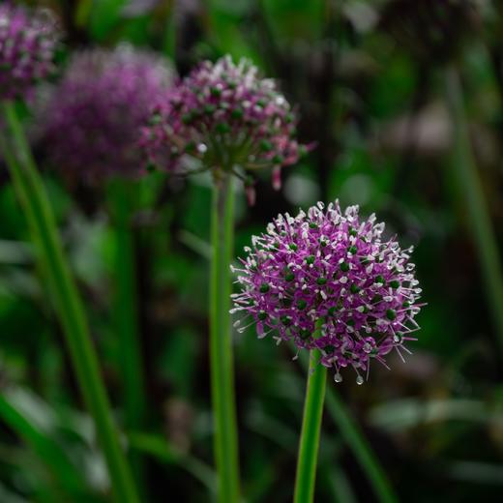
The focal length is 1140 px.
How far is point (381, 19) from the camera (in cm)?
46.2
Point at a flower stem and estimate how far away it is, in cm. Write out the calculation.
Position in the image: (221, 341)
Edge pixels: (221, 176), (224, 501)
Size in the image = √((224 - 221)² + (501 - 176)²) = 325 px
Real size ≈ 9.3 cm
Distance = focal length · real size / size in the image = 1140 · 9.3 / 325 = 32.6 cm
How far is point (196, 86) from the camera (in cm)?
31.8
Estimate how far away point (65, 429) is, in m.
0.461
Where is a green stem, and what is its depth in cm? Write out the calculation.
Position in the image: (128, 310)
Edge pixels: (119, 179), (136, 478)
Size in the image = √((136 - 119)² + (478 - 179)²) = 299 px
Real size ≈ 11.8 cm
Distance = focal length · real size / size in the image = 1140 · 11.8 / 299 = 45.0 cm
